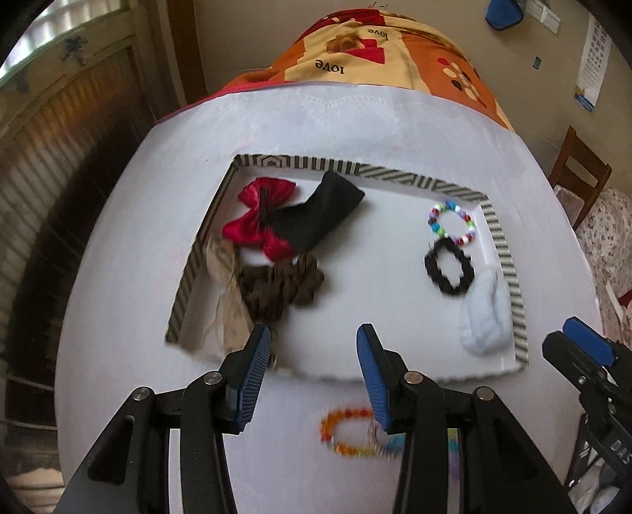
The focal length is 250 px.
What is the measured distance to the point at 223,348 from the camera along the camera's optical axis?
0.496ft

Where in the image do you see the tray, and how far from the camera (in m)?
(399, 175), 0.277 m

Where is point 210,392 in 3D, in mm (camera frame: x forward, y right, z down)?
(66, -34, 43)

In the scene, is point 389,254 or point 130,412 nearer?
point 130,412

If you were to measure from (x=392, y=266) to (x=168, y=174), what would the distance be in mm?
321

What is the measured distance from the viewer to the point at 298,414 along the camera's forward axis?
17.1 cm

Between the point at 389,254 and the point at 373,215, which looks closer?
the point at 389,254

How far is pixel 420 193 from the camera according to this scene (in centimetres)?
29.3

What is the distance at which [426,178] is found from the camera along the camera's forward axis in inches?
10.71

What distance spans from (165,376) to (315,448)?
144 millimetres

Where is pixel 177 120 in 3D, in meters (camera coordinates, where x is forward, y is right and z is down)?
(0.337, -0.240, -0.241)

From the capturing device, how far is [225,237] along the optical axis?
237 millimetres

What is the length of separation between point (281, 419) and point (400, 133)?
0.388 m

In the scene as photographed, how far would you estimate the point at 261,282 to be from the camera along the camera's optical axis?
0.209m

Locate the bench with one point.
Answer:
[112, 278]

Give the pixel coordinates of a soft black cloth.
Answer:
(318, 218)

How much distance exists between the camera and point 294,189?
29.0 cm

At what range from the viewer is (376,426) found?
167 millimetres

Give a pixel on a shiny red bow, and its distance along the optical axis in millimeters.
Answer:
[258,220], 242 millimeters

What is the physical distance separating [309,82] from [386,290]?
348mm

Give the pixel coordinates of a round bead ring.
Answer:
(452, 224)

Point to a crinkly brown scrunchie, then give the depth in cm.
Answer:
(282, 286), 20.5 cm

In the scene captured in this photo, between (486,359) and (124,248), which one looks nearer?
(486,359)
